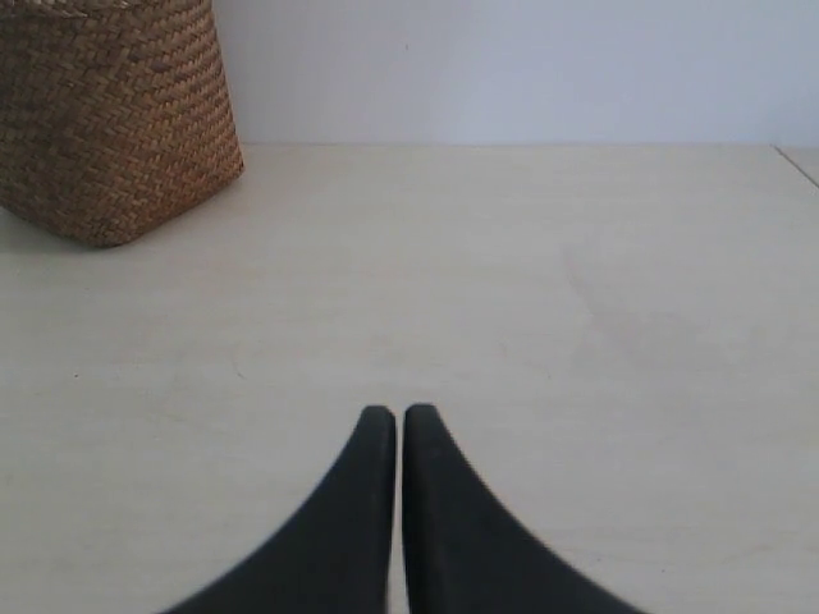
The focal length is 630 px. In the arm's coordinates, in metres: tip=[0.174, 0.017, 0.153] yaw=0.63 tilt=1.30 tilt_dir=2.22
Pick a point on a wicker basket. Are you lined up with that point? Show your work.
Wicker basket: pixel (114, 117)
Where the gripper would land if it went straight down: below the picture
Gap right in the picture: about -0.206 m
Gap up in the picture: about 0.348 m
Picture right, in the arm's axes = (cos(yaw), sin(yaw)) = (cos(0.63), sin(0.63)) = (0.808, 0.589)
Picture up, in the arm's axes = (-sin(yaw), cos(yaw)) = (-0.589, 0.808)
Move = gap right * picture right + gap up * picture up = -0.206 * (0.808, 0.589) + 0.348 * (-0.589, 0.808) = (-0.371, 0.160) m
New position = tip + move = (0.174, 0.017) + (-0.371, 0.160) = (-0.197, 0.177) m
Length of the move = sqrt((-0.371)^2 + 0.160^2) = 0.404 m
Lined up (within 0.02 m)? 0.404 >= 0.02, so no
